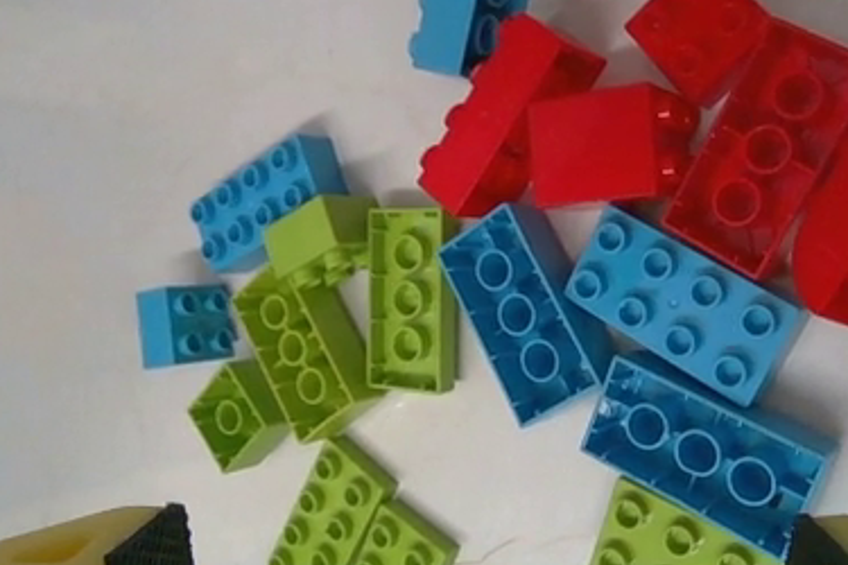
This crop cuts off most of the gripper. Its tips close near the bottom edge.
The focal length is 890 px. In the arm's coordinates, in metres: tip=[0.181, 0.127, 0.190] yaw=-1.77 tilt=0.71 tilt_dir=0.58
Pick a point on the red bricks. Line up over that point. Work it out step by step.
Red bricks: at (754, 125)
Where the gripper would land: (823, 368)
Gap right in the picture ≈ -0.015 m
Gap up in the picture ≈ 0.067 m
Picture right, in the arm's axes = (cos(yaw), sin(yaw)) = (cos(-1.77), sin(-1.77)) = (-0.198, -0.980)
Picture up, in the arm's axes = (-sin(yaw), cos(yaw)) = (0.980, -0.198)
Move = gap right * picture right + gap up * picture up = -0.015 * (-0.198, -0.980) + 0.067 * (0.980, -0.198) = (0.069, 0.001) m
Target = tip + move = (0.181, 0.127) + (0.069, 0.001) = (0.250, 0.128) m
Length of the move = sqrt(0.069^2 + 0.001^2) = 0.069 m
Already lined up (within 0.02 m)? 0.069 >= 0.02, so no
